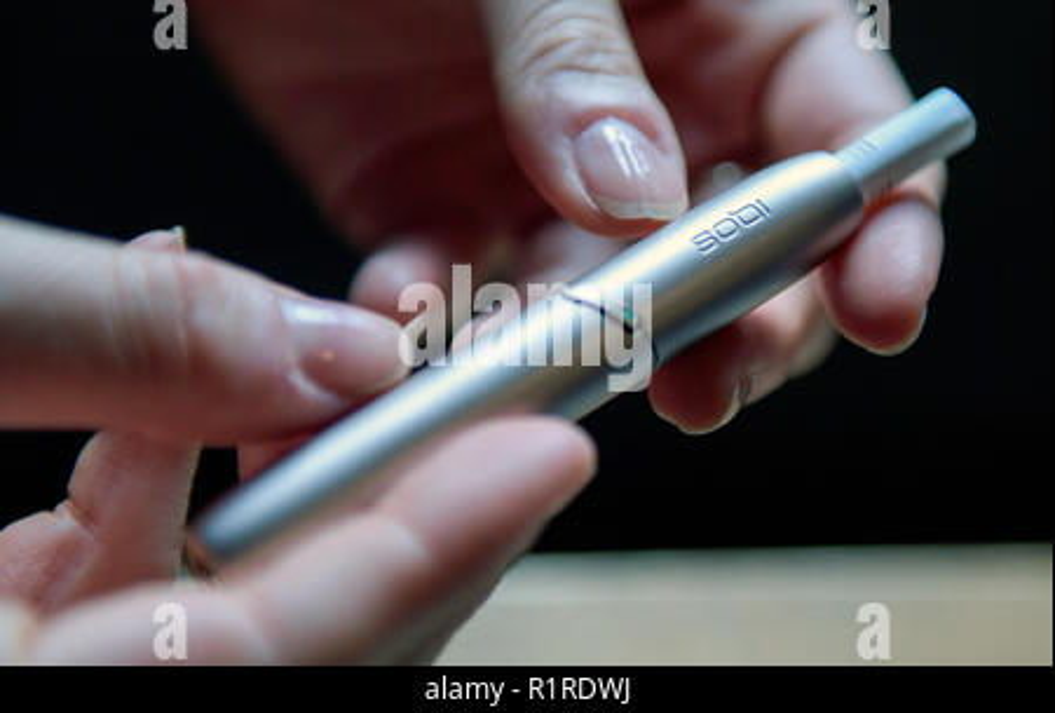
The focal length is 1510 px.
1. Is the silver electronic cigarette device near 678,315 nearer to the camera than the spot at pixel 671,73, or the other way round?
the silver electronic cigarette device near 678,315
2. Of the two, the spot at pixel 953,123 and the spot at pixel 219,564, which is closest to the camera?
the spot at pixel 219,564
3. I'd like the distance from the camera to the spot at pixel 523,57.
21.3 centimeters
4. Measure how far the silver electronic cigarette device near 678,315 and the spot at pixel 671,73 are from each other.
9.4 centimeters
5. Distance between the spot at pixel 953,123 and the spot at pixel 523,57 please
6.2 centimeters
